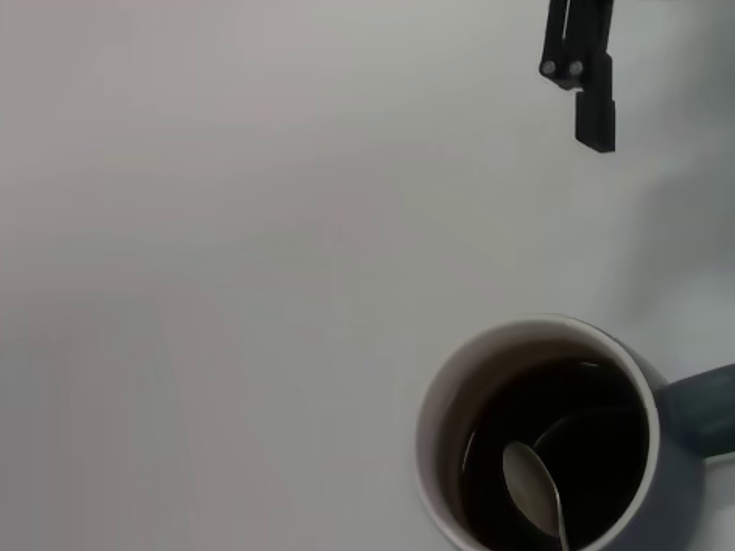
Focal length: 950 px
What distance separates the spot at pixel (453, 327) from the camera?
[A] 41.0 cm
[B] 95.4 cm
[C] 62.5 cm
[D] 145.5 cm
Answer:
[A]
Estimate the camera's range to the spot at pixel (483, 355).
[A] 31.7 cm
[B] 16.6 cm
Answer:
[A]
Tell me the distance between the spot at pixel (407, 126) and the spot at pixel (514, 103).
[A] 3.5 cm
[B] 5.3 cm
Answer:
[B]
Please report how much more distance separates the camera from the spot at pixel (360, 47) than from the spot at pixel (637, 114).
[A] 7.5 cm
[B] 15.7 cm
Answer:
[A]
what is distance of the spot at pixel (407, 126) to the camera
[A] 32.2 cm
[B] 16.1 cm
[C] 45.6 cm
[D] 22.8 cm
Answer:
[C]
